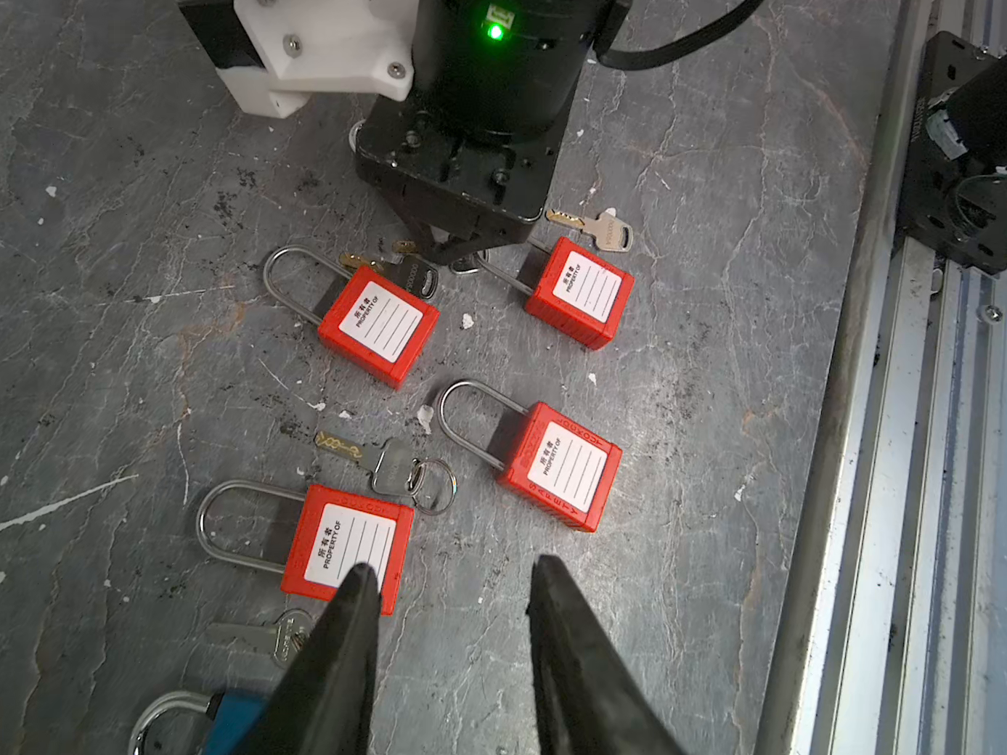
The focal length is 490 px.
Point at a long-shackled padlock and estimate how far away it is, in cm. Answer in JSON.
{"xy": [352, 528], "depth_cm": 19.8}
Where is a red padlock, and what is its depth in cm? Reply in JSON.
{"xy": [560, 468], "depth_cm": 22.0}
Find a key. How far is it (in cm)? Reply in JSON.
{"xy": [279, 640], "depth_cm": 19.9}
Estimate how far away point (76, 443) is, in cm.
21.2
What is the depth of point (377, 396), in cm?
23.8
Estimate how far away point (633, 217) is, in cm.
29.6
